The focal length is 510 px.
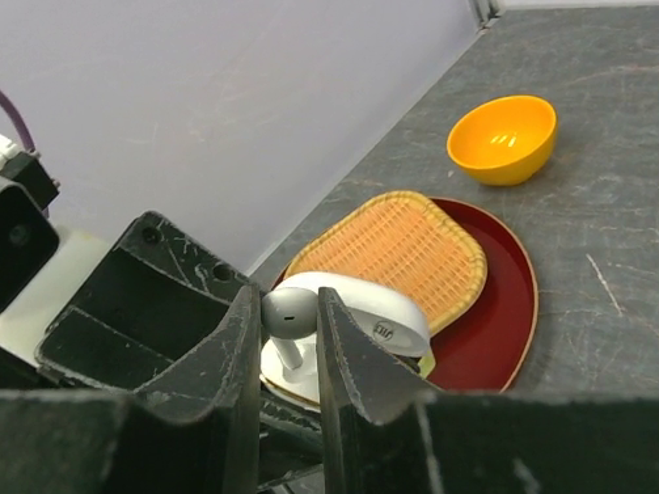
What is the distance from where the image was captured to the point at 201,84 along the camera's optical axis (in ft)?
2.089

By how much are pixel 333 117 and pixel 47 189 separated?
60.9cm

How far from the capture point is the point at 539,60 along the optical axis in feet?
2.244

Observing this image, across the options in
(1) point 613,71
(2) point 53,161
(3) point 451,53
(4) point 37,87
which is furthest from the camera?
(3) point 451,53

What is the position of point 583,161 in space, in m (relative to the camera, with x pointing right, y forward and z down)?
(0.263, 0.542, -0.089)

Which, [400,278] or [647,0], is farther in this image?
[647,0]

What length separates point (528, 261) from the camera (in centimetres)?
46.4

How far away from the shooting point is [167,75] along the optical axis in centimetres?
60.8

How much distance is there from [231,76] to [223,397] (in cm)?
64.2

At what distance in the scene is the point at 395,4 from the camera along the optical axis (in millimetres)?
768

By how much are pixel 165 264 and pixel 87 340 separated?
0.130ft

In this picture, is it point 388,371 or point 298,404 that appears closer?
point 388,371

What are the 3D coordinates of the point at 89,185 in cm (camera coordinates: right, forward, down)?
(-29.0, 60.0, -7.4)

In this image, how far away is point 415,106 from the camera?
0.752 m

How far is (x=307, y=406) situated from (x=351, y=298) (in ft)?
0.140

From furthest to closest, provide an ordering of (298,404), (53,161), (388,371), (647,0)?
(647,0), (53,161), (298,404), (388,371)

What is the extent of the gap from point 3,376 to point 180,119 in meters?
0.475

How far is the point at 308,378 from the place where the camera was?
0.557 ft

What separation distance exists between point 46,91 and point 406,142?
45.4 cm

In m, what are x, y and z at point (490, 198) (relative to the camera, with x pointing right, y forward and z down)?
(0.176, 0.572, -0.054)

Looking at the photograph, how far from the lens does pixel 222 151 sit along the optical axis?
2.247 ft

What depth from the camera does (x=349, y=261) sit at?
1.919ft
